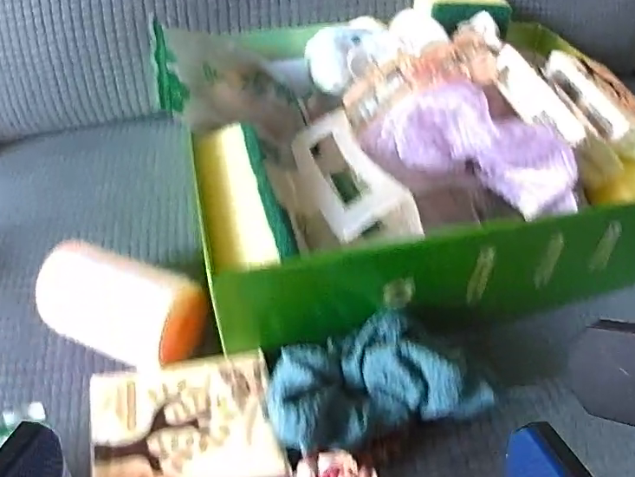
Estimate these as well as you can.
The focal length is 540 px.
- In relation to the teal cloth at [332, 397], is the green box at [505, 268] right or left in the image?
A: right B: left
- A
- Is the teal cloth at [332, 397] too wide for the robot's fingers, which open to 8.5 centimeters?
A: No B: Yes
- A
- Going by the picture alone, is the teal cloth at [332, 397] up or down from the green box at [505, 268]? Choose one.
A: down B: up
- A
